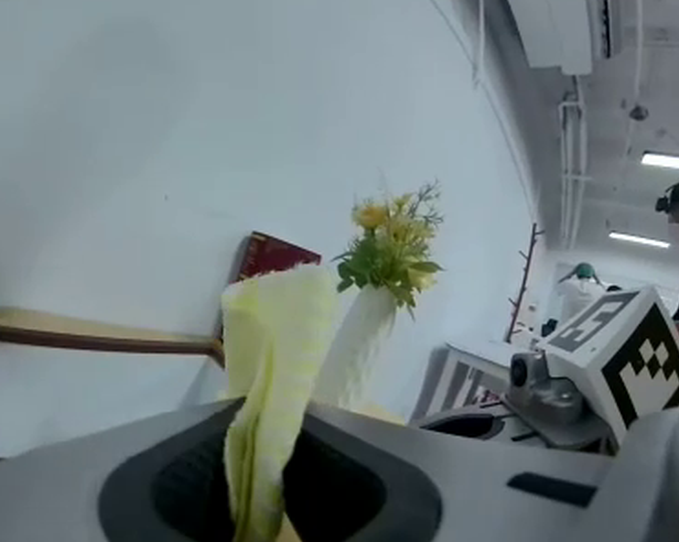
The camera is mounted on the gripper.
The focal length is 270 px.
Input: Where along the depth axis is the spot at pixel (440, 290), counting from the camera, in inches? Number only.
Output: 49.4
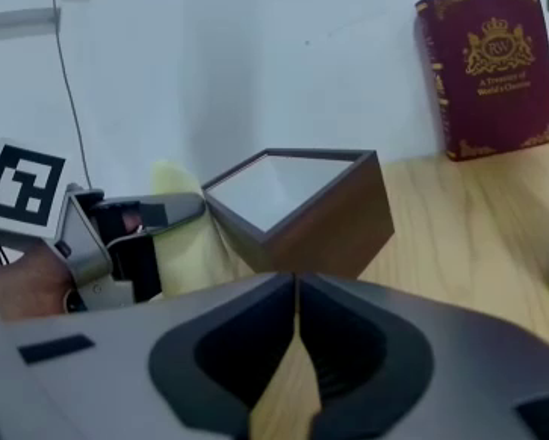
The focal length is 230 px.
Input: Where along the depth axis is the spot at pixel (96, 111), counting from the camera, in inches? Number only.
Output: 22.2
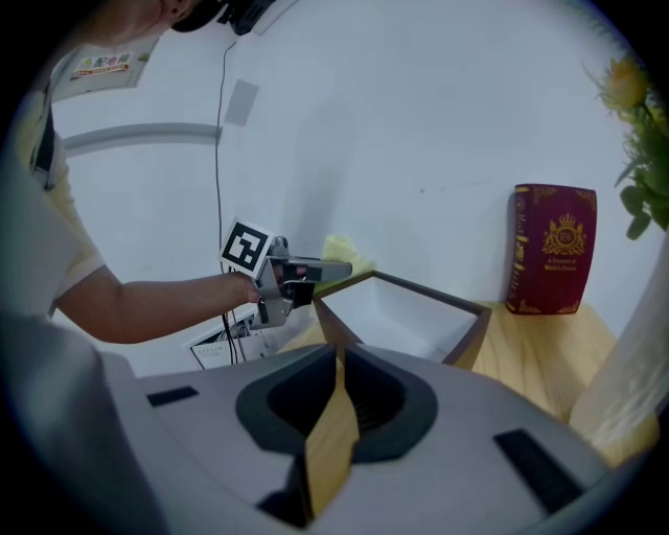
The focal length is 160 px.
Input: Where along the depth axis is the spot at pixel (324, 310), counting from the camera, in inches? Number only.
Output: 8.0
